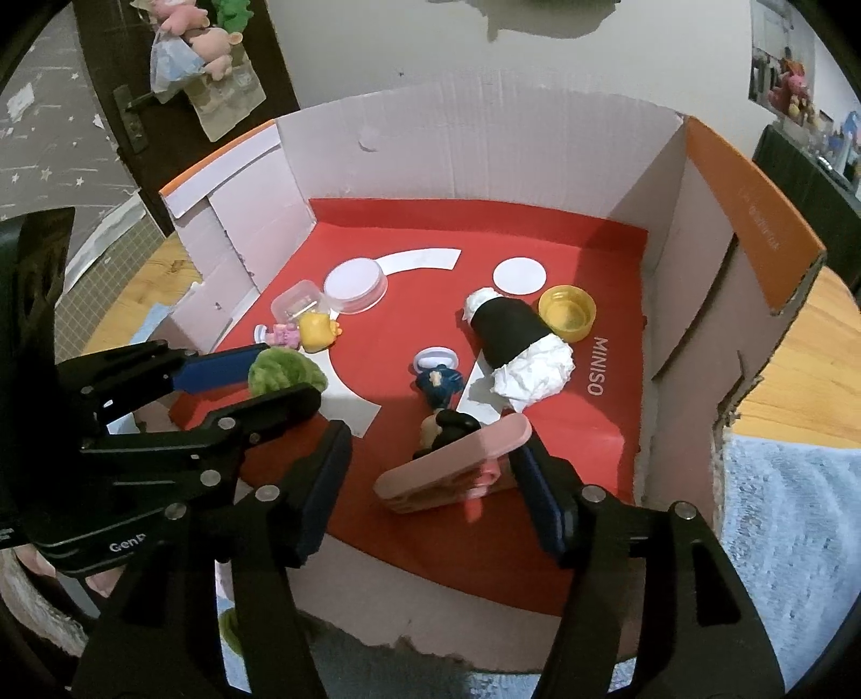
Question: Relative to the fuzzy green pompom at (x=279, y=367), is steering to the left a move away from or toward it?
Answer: toward

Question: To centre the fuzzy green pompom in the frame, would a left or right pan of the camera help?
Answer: left

